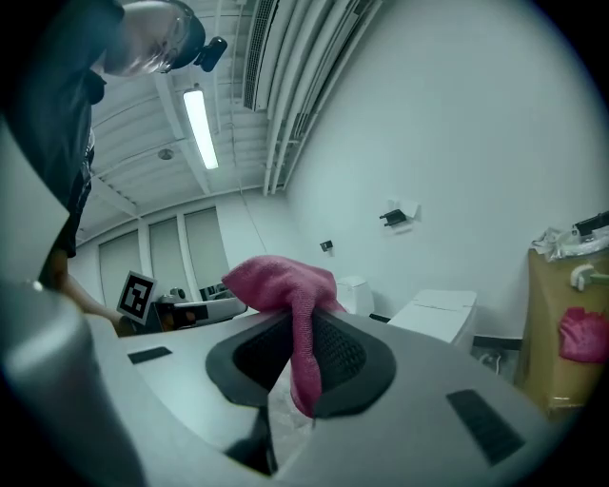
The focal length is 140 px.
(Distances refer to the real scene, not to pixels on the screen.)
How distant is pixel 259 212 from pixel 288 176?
93.4 cm

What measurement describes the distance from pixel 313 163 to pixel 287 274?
1929 millimetres

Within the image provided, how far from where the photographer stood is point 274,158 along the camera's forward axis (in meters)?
1.969

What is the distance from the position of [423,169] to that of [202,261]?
10.811ft

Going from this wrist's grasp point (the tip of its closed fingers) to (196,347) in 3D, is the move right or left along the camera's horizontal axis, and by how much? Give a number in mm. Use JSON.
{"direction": "left", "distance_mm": 39}

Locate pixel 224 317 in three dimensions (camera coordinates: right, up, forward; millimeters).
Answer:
(-115, -106, 176)

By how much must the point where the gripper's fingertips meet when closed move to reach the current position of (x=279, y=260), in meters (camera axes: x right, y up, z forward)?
(-0.013, 0.039, 0.003)

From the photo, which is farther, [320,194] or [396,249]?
[320,194]

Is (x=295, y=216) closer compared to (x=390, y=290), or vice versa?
(x=390, y=290)

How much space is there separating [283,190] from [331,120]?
1949 millimetres

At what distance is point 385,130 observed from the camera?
0.794 metres

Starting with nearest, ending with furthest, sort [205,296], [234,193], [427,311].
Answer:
[427,311] → [205,296] → [234,193]

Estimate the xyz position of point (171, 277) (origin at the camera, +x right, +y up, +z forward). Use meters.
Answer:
(-2.579, -0.678, 2.168)

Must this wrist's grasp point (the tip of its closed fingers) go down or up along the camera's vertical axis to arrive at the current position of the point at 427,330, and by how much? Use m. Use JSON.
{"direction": "down", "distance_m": 0.340}

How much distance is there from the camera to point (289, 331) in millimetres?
98

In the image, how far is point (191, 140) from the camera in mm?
1206

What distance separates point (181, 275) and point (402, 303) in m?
3.431

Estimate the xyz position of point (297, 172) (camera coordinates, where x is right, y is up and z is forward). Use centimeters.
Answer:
(-12.9, 112.0, 219.2)

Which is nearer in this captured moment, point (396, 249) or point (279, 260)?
point (279, 260)

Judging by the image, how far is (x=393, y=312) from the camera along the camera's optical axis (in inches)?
46.98

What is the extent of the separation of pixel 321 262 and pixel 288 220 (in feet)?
3.784

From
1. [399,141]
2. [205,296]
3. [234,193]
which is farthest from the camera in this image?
[234,193]

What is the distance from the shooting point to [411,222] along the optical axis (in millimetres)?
875

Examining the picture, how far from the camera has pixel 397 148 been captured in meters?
0.783

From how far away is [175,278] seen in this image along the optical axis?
218.9 centimetres

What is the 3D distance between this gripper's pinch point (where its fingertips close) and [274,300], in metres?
0.020

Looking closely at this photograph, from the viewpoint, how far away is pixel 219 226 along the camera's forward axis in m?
2.576
